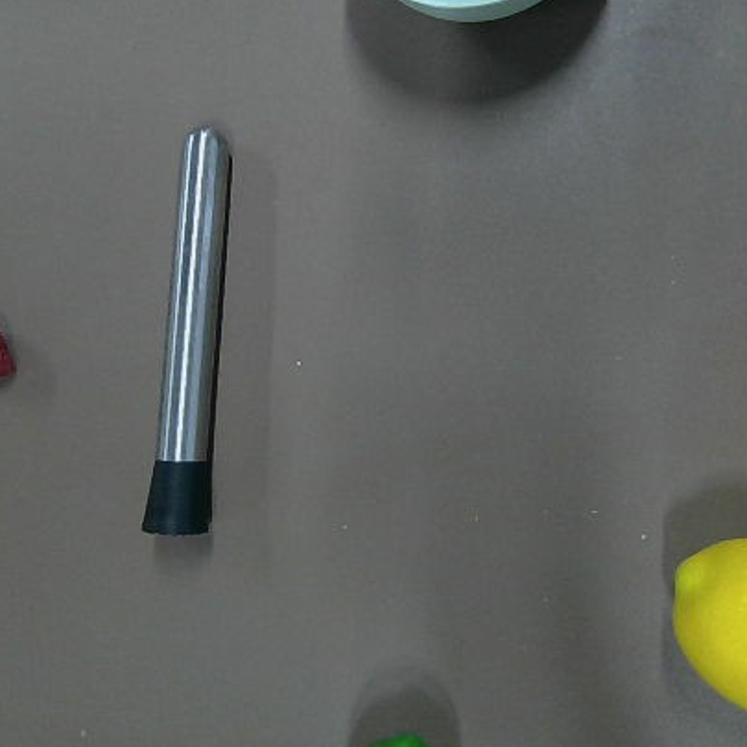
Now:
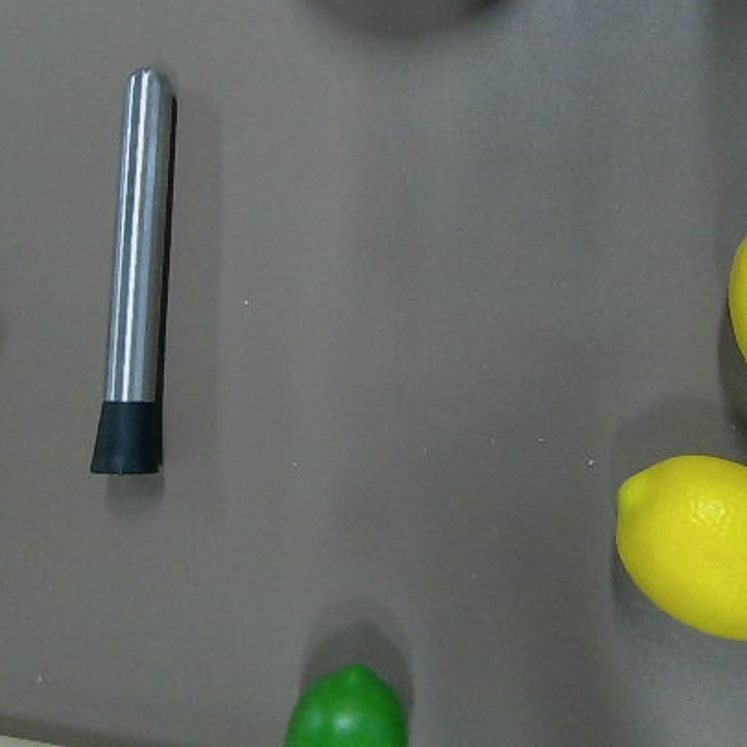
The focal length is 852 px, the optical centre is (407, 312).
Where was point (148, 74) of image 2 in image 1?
[206, 133]
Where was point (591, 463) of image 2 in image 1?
[643, 538]
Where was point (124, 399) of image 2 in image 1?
[177, 459]
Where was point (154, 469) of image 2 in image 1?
[203, 529]
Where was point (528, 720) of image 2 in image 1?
out of view
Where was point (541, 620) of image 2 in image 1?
[590, 693]
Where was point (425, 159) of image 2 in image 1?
[481, 227]
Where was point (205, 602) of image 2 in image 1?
[252, 662]
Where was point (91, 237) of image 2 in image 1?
[143, 291]
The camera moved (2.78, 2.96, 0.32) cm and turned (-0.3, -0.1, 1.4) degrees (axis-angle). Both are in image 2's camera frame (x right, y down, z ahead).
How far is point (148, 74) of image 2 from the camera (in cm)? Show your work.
In image 1: (206, 133)
Lens distortion: small
Without the rotation = (206, 133) rotated by (0.3, 0.1, -1.4) degrees = (203, 133)
Disparity in y = 133 - 74 = 59 px
Pixels from centre = 133 - 312 = -179 px
Depth = (focal length * move down - pixels from centre * move ahead) / disparity = (852 * 2.96 - (-179) * 0.32) / 59 = (2521.92 - (-57.28)) / 59 = 2579.2 / 59 = 43.7 cm
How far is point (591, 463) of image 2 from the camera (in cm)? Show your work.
In image 1: (643, 538)
Lens distortion: small
Without the rotation = (643, 538) rotated by (0.3, 0.1, -1.4) degrees = (650, 527)
Disparity in y = 527 - 463 = 64 px
Pixels from centre = 527 - 312 = 215 px
Depth = (focal length * move down - pixels from centre * move ahead) / disparity = (852 * 2.96 - 215 * 0.32) / 64 = (2521.92 - 68.8) / 64 = 2453.12 / 64 = 38.3 cm
